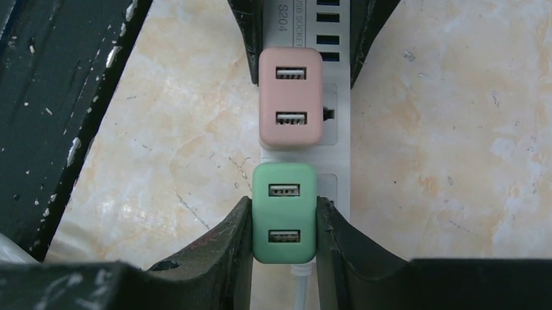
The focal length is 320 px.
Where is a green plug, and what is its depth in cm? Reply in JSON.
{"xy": [284, 180], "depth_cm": 12.6}
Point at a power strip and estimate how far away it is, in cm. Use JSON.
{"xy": [304, 4], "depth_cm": 17.4}
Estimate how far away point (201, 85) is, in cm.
20.2
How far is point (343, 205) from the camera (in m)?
0.17
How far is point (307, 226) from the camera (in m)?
0.13
